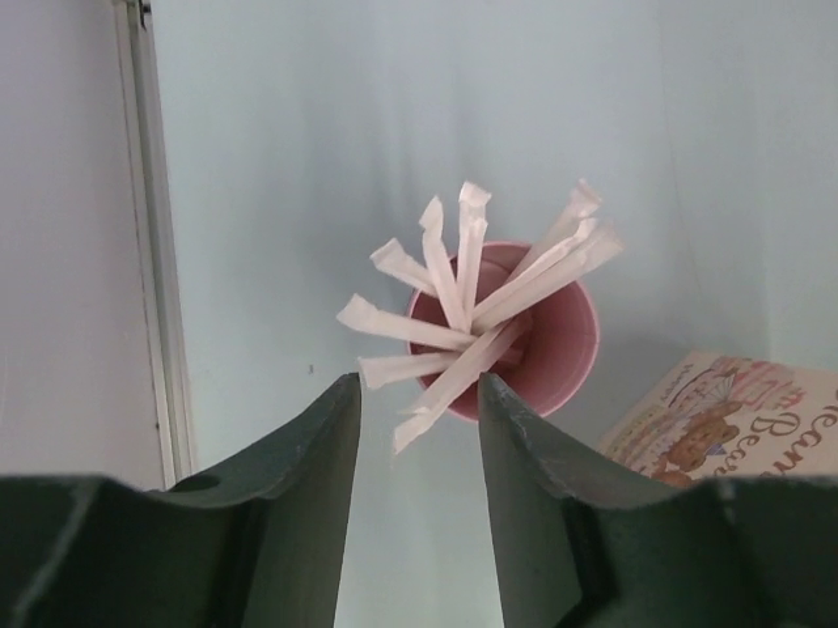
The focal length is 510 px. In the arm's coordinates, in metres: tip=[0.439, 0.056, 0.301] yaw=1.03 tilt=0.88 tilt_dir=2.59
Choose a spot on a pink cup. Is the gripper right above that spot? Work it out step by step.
Pink cup: at (559, 346)
Where the gripper would land: (417, 349)
Error right in the picture ≈ 0.094 m
Error up in the picture ≈ -0.002 m
Picture right, in the arm's axes = (cos(yaw), sin(yaw)) = (cos(1.03), sin(1.03)) = (0.515, 0.857)
Picture up, in the arm's axes = (-sin(yaw), cos(yaw)) = (-0.857, 0.515)
Move = error right × picture right + error up × picture up = 0.094 × (0.515, 0.857) + (-0.002) × (-0.857, 0.515) = (0.050, 0.080) m
Target = tip + move = (0.439, 0.056) + (0.050, 0.080) = (0.489, 0.136) m
Distance to move = √(0.050² + 0.080²) = 0.094 m
Lined up (within 0.02 m)? 0.094 ≥ 0.02, so no
